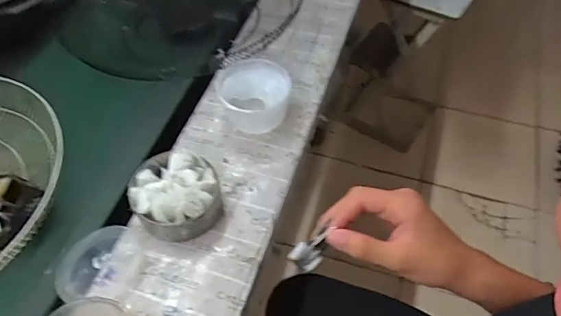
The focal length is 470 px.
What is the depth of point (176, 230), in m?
0.603
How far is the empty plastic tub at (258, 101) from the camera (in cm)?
75.3
